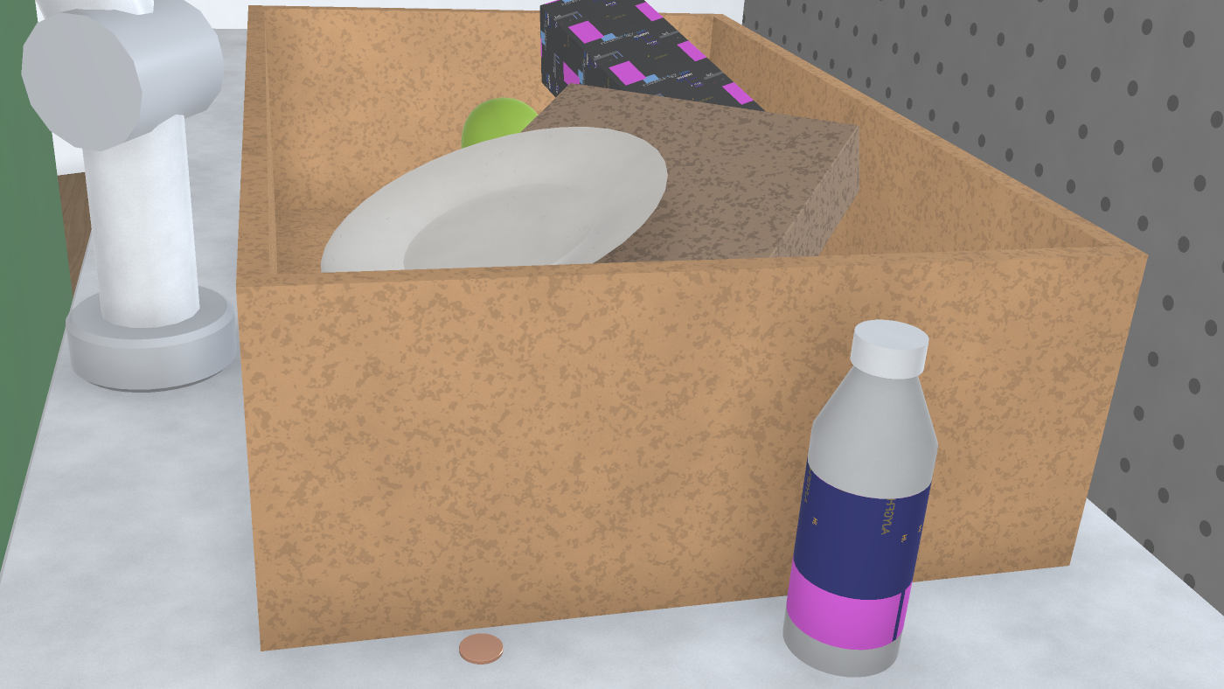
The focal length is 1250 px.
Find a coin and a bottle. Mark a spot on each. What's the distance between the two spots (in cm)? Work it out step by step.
Coin: at (481, 649), depth ≈ 54.9 cm
Bottle: at (863, 507), depth ≈ 51.4 cm
Difference in the image plane ≈ 17.4 cm
Depth difference = 54.9 - 51.4 = 3.5 cm
Distance = sqrt(difference in the image plane^2 + depth difference^2) = sqrt(17.4^2 + 3.5^2) = 17.7 cm
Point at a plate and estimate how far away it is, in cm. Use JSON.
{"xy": [507, 205], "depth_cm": 67.8}
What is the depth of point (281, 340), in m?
0.484
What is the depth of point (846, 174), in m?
0.714
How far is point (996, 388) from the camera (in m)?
0.581
